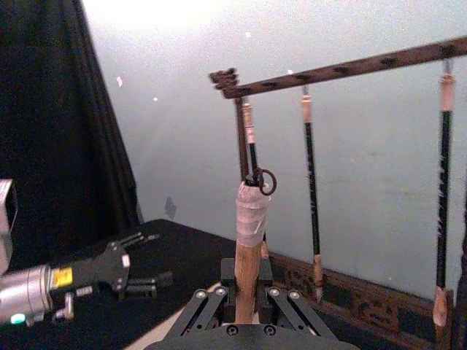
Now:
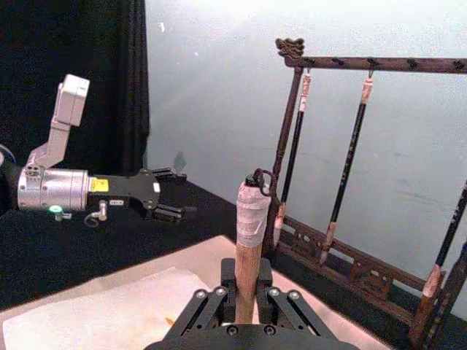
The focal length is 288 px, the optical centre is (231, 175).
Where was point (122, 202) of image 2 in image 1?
[90, 288]
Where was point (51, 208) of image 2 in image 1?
[13, 319]
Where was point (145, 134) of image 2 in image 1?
[133, 187]
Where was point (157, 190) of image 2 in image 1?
[127, 264]
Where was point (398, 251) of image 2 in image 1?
[407, 257]
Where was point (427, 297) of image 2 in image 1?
[440, 327]
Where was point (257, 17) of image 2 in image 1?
[199, 50]
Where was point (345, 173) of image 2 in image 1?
[312, 200]
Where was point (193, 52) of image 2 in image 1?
[152, 97]
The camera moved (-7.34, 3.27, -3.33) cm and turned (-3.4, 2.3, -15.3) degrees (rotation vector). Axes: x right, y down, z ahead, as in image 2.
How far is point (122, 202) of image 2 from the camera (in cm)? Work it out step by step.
In image 1: (90, 288)
Lens distortion: small
Without the rotation = (90, 288) rotated by (3.4, -2.3, 15.3) degrees = (55, 229)
Parallax in x = 55 − 122 = -67 px
Pixels from centre = 55 − 231 = -176 px
Depth = (focal length × move right − pixels from centre × move ahead) ÷ parallax = (288 × (-7.34) − (-176) × (-3.33)) ÷ (-67) = (-2113.92 − 586.08) ÷ (-67) = -2700 ÷ (-67) = 40.3 cm
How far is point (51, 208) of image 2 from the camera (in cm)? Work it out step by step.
In image 1: (13, 319)
Lens distortion: small
Without the rotation = (13, 319) rotated by (3.4, -2.3, 15.3) degrees = (-29, 239)
Parallax in x = -29 − 51 = -80 px
Pixels from centre = -29 − 231 = -260 px
Depth = (focal length × move right − pixels from centre × move ahead) ÷ parallax = (288 × (-7.34) − (-260) × (-3.33)) ÷ (-80) = (-2113.92 − 865.8) ÷ (-80) = -2979.72 ÷ (-80) = 37.2 cm
